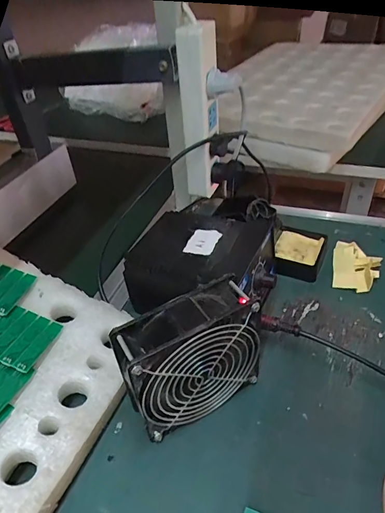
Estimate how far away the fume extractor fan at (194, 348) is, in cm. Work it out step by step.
Edges: (122, 376), (260, 307)
Actual span ≈ 13.6 cm
Span in pixels = √((260 − 122)² + (376 − 307)²) = 154 px
Focal length ≈ 390 px
Depth = focal length × actual span ÷ span in pixels = 390 × 13.6 ÷ 154 = 34.4 cm
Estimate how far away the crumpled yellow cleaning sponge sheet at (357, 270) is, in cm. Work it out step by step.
Edges: (356, 243), (356, 292)
Actual span ≈ 6.1 cm
Span in pixels = 292 − 243 = 49 px
Depth = focal length × actual span ÷ span in pixels = 390 × 6.1 ÷ 49 = 48.6 cm
